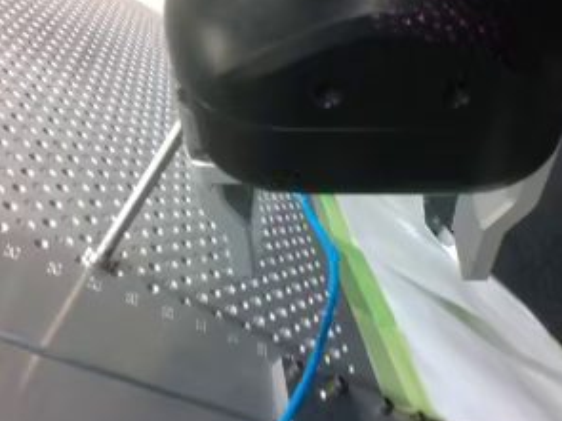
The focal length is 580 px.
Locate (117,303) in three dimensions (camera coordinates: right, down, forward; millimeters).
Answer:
(-81, 47, 293)

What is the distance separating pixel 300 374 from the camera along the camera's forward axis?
0.32 meters

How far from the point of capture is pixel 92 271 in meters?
0.30

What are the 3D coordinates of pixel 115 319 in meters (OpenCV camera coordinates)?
(-0.080, 0.053, 0.284)

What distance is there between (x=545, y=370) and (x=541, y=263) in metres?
0.21

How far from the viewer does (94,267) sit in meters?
0.31

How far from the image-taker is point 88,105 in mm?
467

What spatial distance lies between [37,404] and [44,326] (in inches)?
1.64

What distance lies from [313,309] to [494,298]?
47.3 centimetres

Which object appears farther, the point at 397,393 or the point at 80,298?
the point at 397,393

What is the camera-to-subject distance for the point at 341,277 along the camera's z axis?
1.592ft

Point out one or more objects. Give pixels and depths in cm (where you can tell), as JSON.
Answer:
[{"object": "thin post", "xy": [138, 193], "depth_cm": 30.0}, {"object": "blue cable", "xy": [330, 303]}]

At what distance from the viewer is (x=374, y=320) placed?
453mm

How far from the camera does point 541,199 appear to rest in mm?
824

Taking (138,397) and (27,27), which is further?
(27,27)

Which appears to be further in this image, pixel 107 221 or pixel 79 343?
pixel 107 221

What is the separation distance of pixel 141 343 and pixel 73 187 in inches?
4.85

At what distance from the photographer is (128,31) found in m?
0.70
